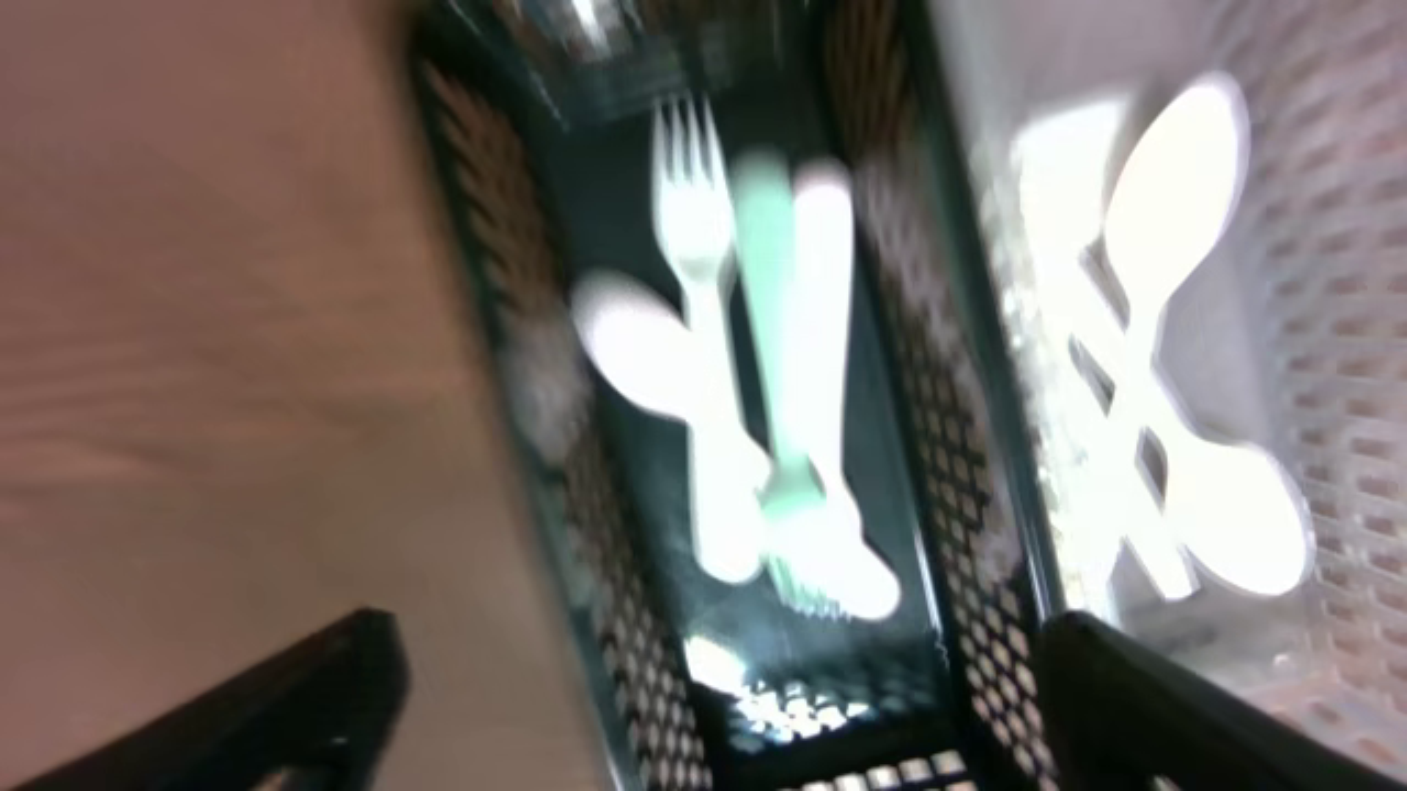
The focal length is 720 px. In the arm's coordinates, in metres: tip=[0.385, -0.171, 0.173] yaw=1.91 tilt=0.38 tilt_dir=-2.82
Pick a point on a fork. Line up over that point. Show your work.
Fork: pixel (693, 244)
Going straight down, the gripper lands at: (703, 452)
Offset right in the picture ≈ -0.005 m
Offset up in the picture ≈ 0.077 m
Picture right, in the arm's axes = (cos(yaw), sin(yaw)) = (cos(1.91), sin(1.91)) = (-0.333, 0.943)
Picture up, in the arm's axes = (-sin(yaw), cos(yaw)) = (-0.943, -0.333)
Move = offset right × picture right + offset up × picture up = -0.005 × (-0.333, 0.943) + 0.077 × (-0.943, -0.333) = (-0.071, -0.030) m
Target = tip + move = (0.385, -0.171) + (-0.071, -0.030) = (0.314, -0.201) m
Length of the move = √((-0.071)² + (-0.030)²) = 0.077 m
Lined up to begin with (within 0.02 m)? 0.077 ≥ 0.02, so no
